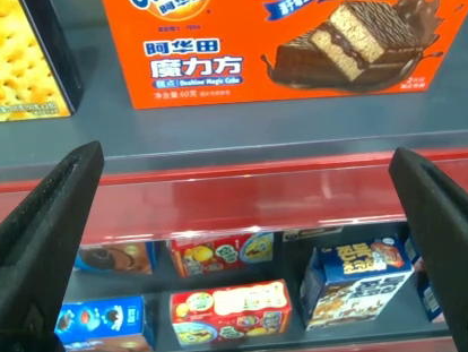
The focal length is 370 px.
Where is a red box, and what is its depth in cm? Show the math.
Position in the image: (235, 311)
Edges: (171, 320), (290, 305)
Apparent size = sqrt((290 - 171)^2 + (320 - 305)^2) = 120 px
Actual size ≈ 14.8 cm
Distance from the camera = focal length * actual size / apparent size = 370 * 14.8 / 120 = 45.6 cm
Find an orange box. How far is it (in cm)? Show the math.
Position in the image: (256, 34)
Edges: (114, 39), (452, 39)
Apparent size = 452 - 114 = 338 px
Actual size ≈ 20.6 cm
Distance from the camera = focal length * actual size / apparent size = 370 * 20.6 / 338 = 22.6 cm
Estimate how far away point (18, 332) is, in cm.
7.2
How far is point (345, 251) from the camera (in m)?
0.427
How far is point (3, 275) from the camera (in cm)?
7.5
